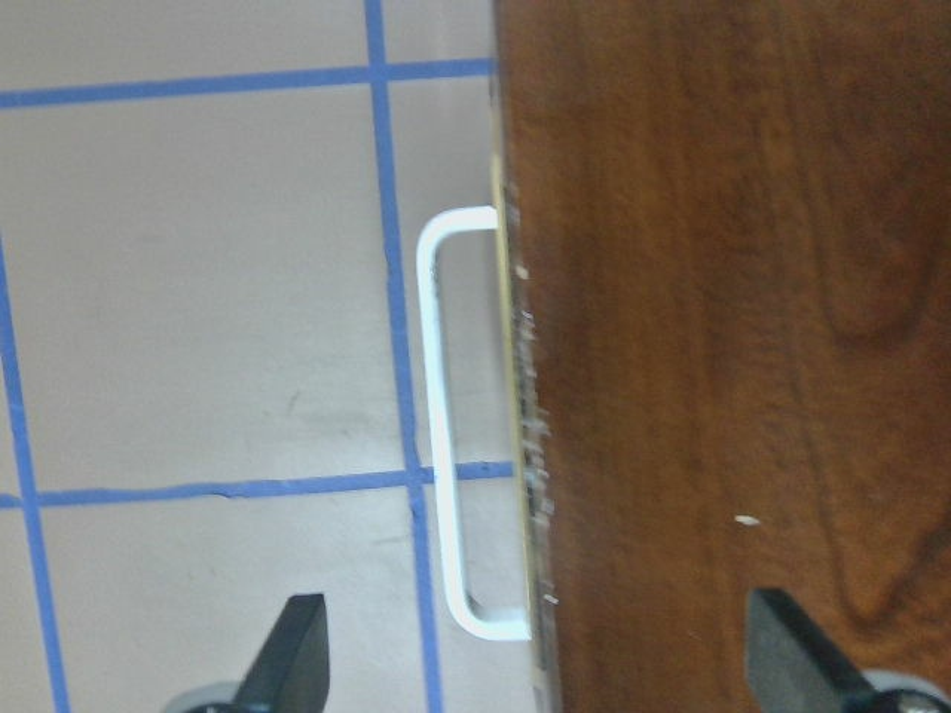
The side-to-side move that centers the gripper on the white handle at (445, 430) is 3.5 cm to the left.
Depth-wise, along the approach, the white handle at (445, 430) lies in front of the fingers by 25.6 cm.
